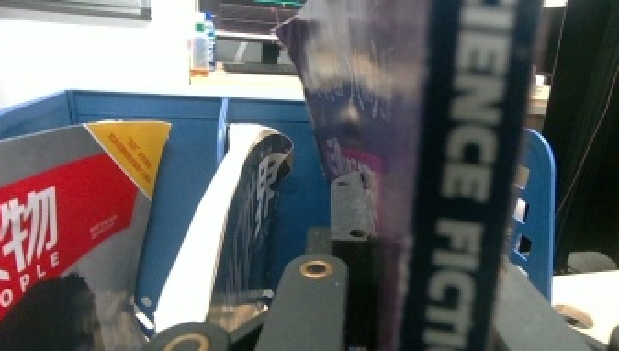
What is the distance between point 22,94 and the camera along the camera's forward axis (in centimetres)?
124.5

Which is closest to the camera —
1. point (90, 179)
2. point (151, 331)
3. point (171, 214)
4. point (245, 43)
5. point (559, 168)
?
point (90, 179)

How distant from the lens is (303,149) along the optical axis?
0.257 m

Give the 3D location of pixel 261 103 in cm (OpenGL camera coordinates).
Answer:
(-2.8, 4.3, -24.3)

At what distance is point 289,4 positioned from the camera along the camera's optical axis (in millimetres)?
1702

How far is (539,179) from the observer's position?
20.5cm

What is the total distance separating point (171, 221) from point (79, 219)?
67 millimetres

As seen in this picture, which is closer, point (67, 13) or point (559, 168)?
point (67, 13)

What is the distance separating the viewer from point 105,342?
0.726ft

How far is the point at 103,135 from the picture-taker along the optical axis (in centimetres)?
19.3

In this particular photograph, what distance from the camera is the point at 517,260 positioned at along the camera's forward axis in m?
0.221

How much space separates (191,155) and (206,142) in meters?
0.012

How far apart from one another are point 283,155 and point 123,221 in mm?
96

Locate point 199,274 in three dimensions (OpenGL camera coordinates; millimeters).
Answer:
(-20, -19, -75)

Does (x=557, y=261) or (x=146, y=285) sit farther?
(x=557, y=261)

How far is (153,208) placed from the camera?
0.247 meters

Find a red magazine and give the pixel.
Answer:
[33,239]

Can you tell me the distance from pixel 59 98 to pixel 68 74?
1.233m
